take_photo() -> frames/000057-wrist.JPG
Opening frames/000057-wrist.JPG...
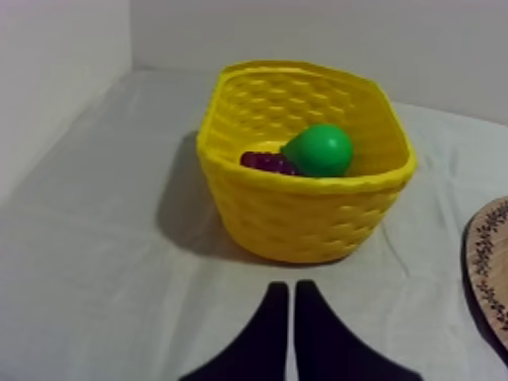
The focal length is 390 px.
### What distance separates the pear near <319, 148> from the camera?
43.1 centimeters.

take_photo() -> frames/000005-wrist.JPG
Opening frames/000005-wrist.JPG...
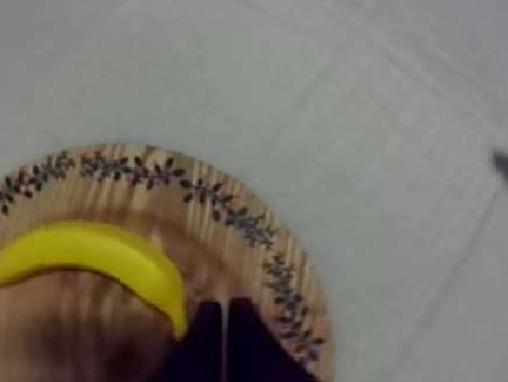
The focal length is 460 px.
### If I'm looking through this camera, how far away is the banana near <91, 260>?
30.2 centimeters.

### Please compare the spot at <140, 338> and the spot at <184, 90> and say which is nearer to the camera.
The spot at <140, 338>.

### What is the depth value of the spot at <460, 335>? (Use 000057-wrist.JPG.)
29.5 centimeters.

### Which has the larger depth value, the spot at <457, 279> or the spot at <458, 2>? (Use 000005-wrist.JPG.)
The spot at <458, 2>.

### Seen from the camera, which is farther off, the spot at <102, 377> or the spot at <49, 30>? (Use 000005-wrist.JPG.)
The spot at <49, 30>.

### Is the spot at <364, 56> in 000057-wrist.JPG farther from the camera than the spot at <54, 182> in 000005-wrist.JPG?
Yep.

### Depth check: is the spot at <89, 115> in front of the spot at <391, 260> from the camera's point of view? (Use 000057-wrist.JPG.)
Nope.

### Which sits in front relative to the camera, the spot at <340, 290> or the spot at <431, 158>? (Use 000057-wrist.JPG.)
The spot at <340, 290>.

